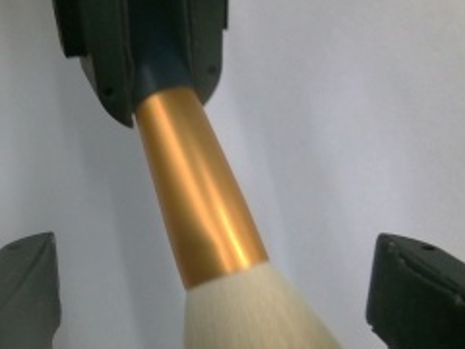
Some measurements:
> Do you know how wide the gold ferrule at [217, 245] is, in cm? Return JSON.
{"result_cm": 1.9}
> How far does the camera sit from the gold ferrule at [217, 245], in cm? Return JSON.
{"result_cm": 9.6}
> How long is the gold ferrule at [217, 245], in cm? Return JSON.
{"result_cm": 4.7}
